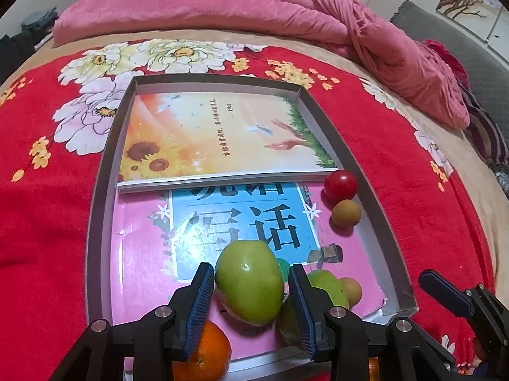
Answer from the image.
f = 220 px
Let's figure out how wide the large smooth green fruit at 248,274 is. Reply in plain English. About 3.7 cm.
Could you figure out which of the large smooth green fruit at 248,274 and the red fruit at 339,183 is farther away? Reply in plain English. It would be the red fruit.
